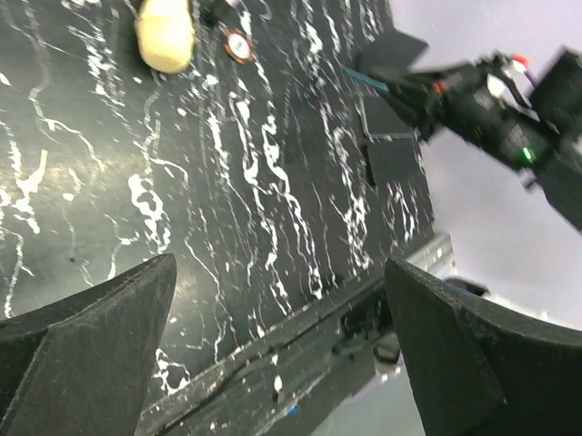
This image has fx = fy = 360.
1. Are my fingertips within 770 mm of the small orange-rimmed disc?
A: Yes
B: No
A
